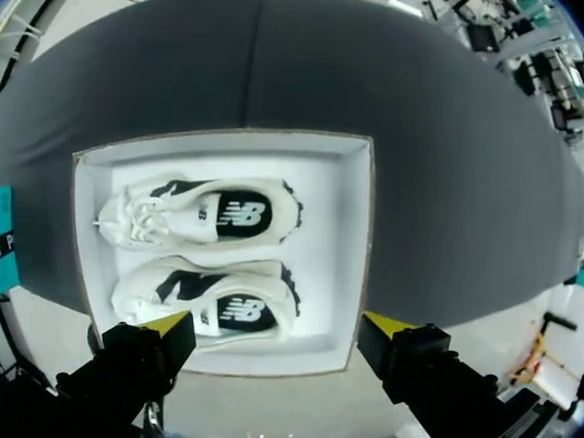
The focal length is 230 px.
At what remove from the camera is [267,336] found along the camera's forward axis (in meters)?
0.255

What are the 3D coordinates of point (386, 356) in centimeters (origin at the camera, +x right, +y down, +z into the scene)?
(3.7, 5.2, 7.1)

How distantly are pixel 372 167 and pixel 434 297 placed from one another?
0.320 meters

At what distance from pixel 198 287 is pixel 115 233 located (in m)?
0.129

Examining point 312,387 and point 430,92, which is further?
point 312,387

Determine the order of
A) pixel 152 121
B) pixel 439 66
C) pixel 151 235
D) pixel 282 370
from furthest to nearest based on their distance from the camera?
pixel 439 66
pixel 152 121
pixel 282 370
pixel 151 235

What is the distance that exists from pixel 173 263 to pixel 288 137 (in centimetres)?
23.9

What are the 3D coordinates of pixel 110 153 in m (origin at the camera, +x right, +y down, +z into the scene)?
(-0.226, -0.087, 0.217)

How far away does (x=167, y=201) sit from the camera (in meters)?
0.228

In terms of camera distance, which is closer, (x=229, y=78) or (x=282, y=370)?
(x=282, y=370)

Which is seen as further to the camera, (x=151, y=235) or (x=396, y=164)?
(x=396, y=164)

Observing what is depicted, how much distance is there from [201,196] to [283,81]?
220 millimetres

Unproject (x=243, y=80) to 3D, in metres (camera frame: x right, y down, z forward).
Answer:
(-0.070, -0.214, 0.303)

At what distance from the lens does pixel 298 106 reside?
316 millimetres

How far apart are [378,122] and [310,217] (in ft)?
0.623

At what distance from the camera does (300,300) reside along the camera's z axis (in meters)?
0.338

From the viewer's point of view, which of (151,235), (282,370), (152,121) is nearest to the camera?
(151,235)

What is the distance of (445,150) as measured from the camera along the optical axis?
347 millimetres

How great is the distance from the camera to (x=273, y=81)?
308 millimetres

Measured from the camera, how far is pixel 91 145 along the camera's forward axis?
281 mm

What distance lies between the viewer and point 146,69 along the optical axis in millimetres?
280

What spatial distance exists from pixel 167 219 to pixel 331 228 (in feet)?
0.725

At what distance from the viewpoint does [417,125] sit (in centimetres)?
33.7
